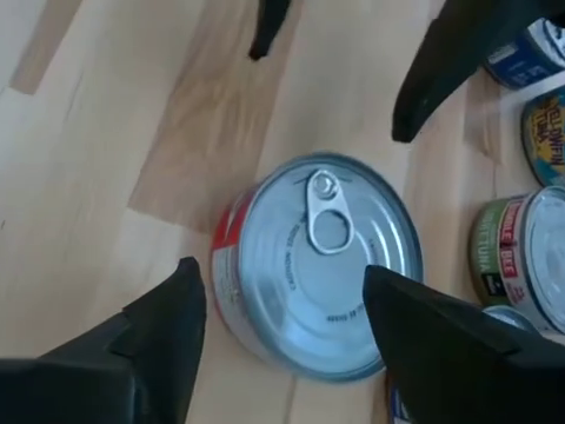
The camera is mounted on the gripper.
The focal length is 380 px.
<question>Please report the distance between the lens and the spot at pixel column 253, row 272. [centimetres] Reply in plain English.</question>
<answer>I'd estimate 12.5 cm.</answer>
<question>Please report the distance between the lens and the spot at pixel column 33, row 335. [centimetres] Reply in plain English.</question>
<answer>I'd estimate 11.5 cm.</answer>
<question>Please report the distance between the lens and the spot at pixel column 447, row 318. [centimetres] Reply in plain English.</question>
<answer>I'd estimate 7.3 cm.</answer>
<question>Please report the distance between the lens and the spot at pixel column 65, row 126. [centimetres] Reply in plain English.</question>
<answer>I'd estimate 13.2 cm.</answer>
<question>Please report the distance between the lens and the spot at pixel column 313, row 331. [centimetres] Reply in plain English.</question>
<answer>I'd estimate 13.2 cm.</answer>
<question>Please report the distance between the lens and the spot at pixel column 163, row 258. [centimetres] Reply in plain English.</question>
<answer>I'd estimate 14.1 cm.</answer>
